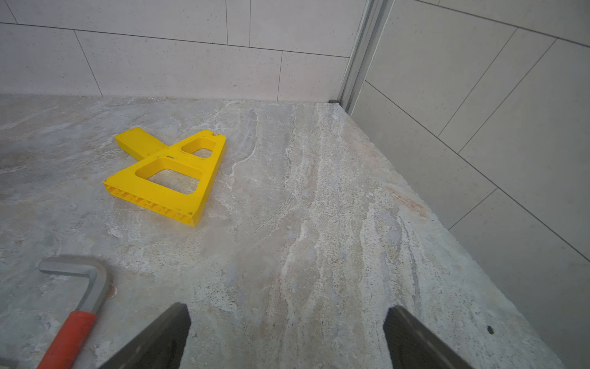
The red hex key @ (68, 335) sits 5.6 in from the gripper's fingertips.
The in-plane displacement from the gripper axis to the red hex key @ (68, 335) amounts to 5.3 in left and 1.6 in down.
